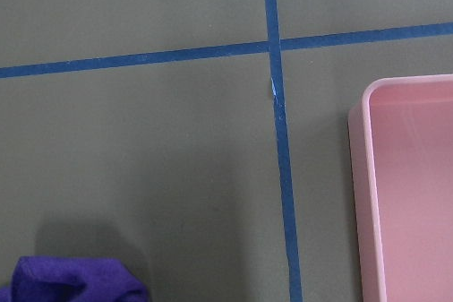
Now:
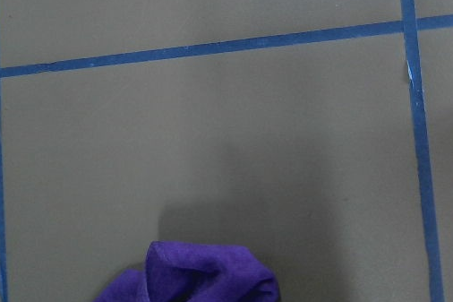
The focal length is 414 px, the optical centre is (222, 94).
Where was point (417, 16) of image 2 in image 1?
[281, 37]
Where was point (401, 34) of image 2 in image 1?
[267, 53]
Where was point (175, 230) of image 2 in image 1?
[52, 245]
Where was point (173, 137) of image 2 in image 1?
[52, 151]
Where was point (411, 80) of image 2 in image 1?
[275, 96]
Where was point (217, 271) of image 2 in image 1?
[84, 284]
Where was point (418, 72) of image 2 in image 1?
[281, 88]
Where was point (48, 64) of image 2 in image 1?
out of view
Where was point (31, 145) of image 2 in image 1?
out of view
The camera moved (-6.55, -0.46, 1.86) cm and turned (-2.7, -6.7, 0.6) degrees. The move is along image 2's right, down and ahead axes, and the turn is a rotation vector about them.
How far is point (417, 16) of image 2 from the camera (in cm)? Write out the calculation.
Same point in image 1: (281, 37)
Lens distortion: small
Without the rotation = (281, 37) rotated by (2.7, 6.7, -0.6) degrees = (331, 14)
Shift in x = 331 - 417 = -86 px
Pixels from centre = 331 - 222 = 109 px
Depth = (focal length * move right - pixels from centre * move ahead) / shift = (414 * (-6.55) - 109 * 1.86) / (-86) = (-2711.7 - 202.74) / (-86) = -2914.44 / (-86) = 33.9 cm
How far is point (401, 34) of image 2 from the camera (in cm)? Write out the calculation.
Same point in image 1: (267, 53)
Lens distortion: small
Without the rotation = (267, 53) rotated by (2.7, 6.7, -0.6) degrees = (317, 31)
Shift in x = 317 - 401 = -84 px
Pixels from centre = 317 - 222 = 95 px
Depth = (focal length * move right - pixels from centre * move ahead) / shift = (414 * (-6.55) - 95 * 1.86) / (-84) = (-2711.7 - 176.7) / (-84) = -2888.4 / (-84) = 34.4 cm
